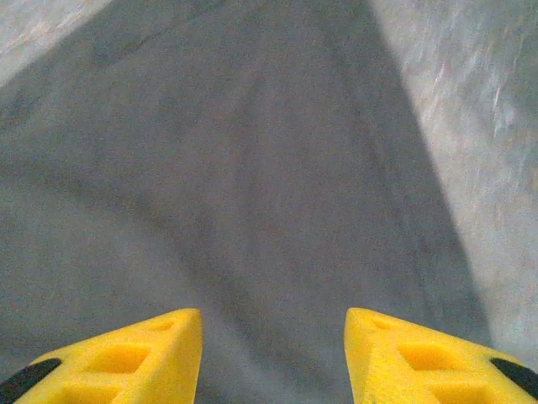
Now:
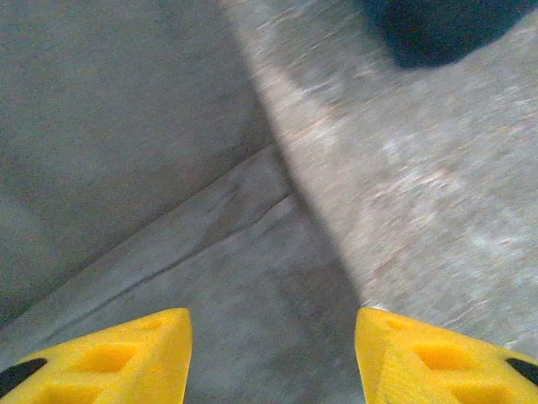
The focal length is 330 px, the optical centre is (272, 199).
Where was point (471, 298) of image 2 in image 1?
out of view
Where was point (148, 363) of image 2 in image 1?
on the gripper
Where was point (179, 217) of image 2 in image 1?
hidden
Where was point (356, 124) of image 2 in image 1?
out of view
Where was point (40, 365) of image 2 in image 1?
on the gripper
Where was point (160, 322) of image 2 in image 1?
on the gripper
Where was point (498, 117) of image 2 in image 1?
out of view
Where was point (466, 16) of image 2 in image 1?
out of view
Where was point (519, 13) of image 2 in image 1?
out of view
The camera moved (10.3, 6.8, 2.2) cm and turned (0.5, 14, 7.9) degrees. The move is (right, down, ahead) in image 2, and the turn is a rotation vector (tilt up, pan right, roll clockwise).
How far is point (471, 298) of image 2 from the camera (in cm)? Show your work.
Same point in image 1: out of view, so can't triangulate
Depth by eye ≈ 17.6 cm
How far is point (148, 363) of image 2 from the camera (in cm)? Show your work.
Same point in image 1: it moves with the camera, so can't triangulate
Depth by eye ≈ 6.4 cm
